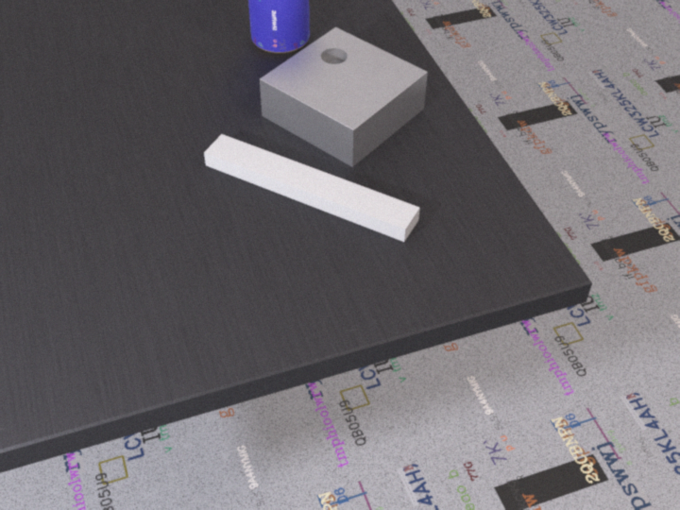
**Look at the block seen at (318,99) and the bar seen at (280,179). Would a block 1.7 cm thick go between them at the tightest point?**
yes

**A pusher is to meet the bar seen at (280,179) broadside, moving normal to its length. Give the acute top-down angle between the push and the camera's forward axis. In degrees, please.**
28

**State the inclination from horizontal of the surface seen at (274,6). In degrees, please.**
90

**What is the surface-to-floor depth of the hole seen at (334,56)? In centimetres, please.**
1.4

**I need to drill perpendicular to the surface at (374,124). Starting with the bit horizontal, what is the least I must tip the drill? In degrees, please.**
0

